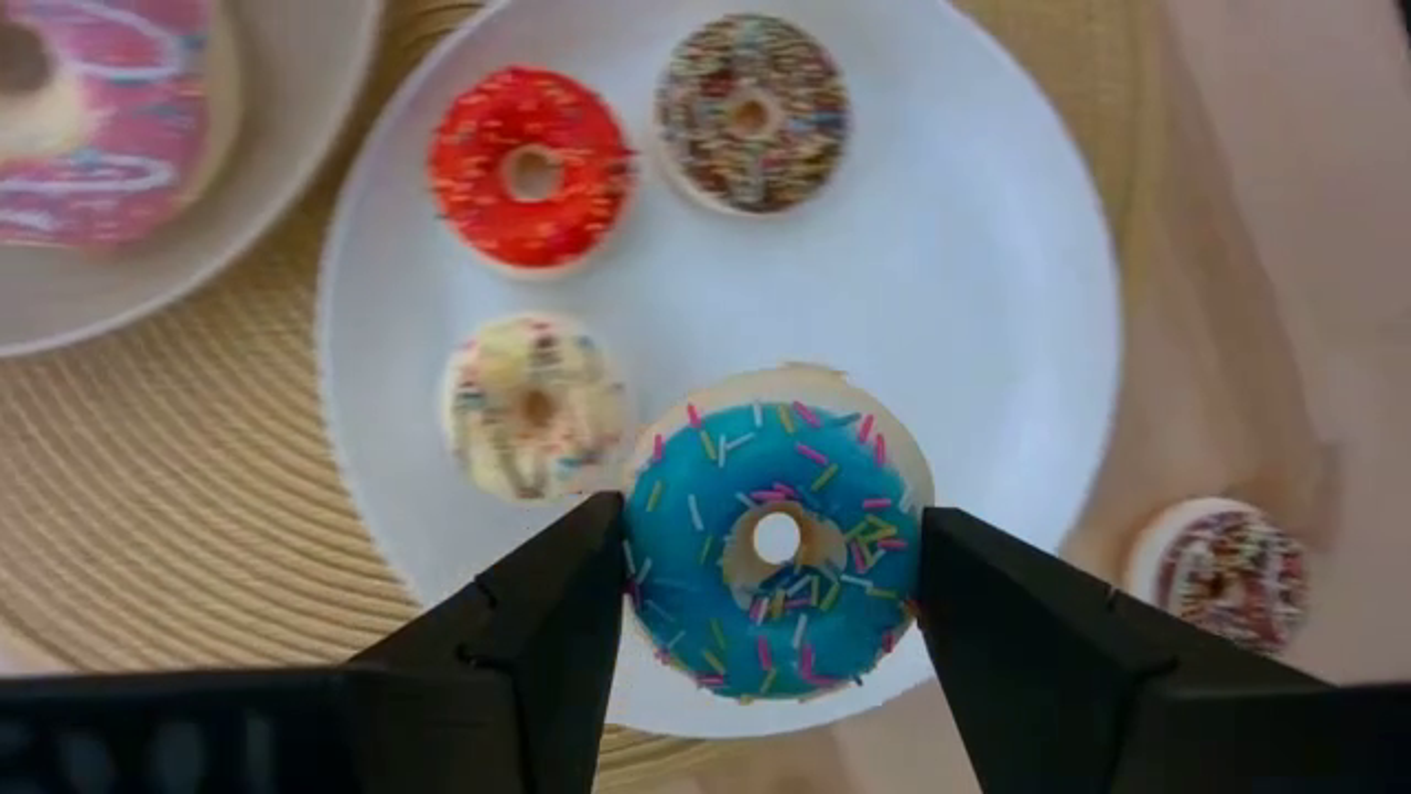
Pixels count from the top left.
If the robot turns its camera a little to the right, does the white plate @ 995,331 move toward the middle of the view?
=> yes
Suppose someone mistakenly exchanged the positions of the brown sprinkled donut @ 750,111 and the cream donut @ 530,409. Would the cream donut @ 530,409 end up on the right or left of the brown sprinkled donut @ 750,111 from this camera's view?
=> right
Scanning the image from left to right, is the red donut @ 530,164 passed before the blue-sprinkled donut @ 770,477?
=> yes
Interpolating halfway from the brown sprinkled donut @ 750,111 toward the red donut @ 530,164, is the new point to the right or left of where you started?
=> left
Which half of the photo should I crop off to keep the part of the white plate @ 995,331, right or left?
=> left
